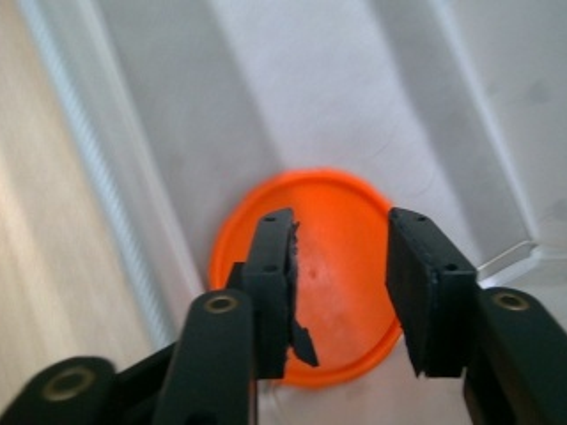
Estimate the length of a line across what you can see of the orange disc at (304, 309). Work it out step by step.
Real size: about 13.9 cm
Opposite edges: (293, 171), (311, 387)
Apparent size = sqrt((311 - 293)^2 + (387 - 171)^2) = 217 px
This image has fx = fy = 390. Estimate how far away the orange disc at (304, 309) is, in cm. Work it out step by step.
Depth = focal length * real size / apparent size = 390 * 13.9 / 217 = 25.0 cm
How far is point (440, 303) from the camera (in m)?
0.073
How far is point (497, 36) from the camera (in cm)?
29.3
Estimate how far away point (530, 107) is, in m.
0.289
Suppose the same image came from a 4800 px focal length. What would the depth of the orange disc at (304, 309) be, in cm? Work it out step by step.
Depth = focal length * real size / apparent size = 4800 * 13.9 / 217 = 307.5 cm
